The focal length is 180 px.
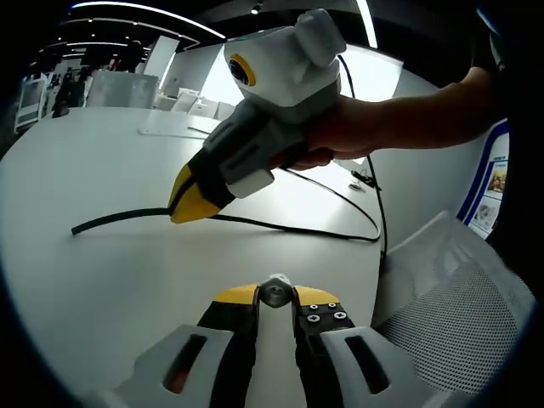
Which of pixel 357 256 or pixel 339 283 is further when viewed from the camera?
pixel 357 256

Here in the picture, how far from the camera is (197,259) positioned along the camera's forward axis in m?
0.141

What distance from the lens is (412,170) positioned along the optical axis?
172.9 centimetres

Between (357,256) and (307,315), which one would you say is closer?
(307,315)

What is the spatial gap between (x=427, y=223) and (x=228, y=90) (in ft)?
15.183

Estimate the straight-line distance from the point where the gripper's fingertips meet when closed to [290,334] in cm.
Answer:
4.1

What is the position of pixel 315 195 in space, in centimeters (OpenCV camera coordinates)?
(10.7, -2.8, 46.3)

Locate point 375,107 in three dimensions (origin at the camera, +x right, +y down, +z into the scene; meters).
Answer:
(0.082, -0.080, 0.114)

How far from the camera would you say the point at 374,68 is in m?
1.791

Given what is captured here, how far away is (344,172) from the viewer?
148.8cm

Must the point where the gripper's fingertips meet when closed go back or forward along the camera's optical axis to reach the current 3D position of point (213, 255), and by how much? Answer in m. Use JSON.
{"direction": "forward", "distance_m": 0.038}

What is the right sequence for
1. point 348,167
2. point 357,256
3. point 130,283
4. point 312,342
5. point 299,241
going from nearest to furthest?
point 312,342 → point 130,283 → point 299,241 → point 357,256 → point 348,167

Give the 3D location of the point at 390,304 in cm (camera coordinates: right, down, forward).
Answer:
(16.4, 14.0, 18.7)

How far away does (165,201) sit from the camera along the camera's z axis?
18.5 centimetres

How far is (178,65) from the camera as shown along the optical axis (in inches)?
162.04

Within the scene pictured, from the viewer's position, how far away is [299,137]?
11.6 cm

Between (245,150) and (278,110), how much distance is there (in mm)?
37

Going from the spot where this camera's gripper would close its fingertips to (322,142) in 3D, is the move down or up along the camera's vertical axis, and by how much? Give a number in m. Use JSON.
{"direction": "up", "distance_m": 0.106}

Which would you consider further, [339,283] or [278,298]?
[339,283]

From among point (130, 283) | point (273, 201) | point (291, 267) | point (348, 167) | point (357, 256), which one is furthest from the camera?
point (348, 167)

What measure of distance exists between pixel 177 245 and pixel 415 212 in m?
2.449

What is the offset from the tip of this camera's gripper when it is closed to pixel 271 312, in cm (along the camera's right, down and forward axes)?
(-0.6, 2.6, 1.0)

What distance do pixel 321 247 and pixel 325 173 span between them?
0.702 meters

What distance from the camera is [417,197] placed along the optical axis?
5.639ft

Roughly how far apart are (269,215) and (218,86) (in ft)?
16.417

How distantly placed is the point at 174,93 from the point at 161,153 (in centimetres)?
670.4

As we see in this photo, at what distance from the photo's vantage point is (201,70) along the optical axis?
4.022m
